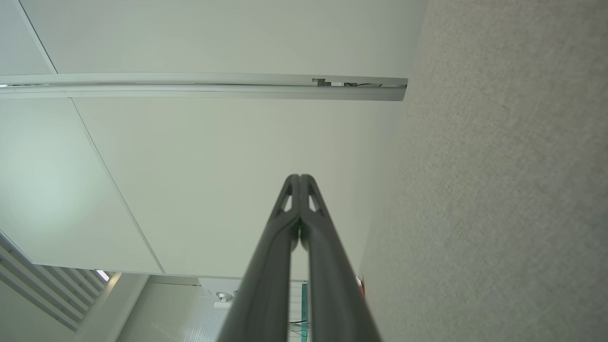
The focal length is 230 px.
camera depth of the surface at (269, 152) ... 77.3 centimetres
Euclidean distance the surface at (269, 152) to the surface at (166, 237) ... 71.5 centimetres
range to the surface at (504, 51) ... 16.3 centimetres
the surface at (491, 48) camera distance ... 17.5 centimetres
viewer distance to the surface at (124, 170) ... 85.0 centimetres
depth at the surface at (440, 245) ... 23.3 centimetres
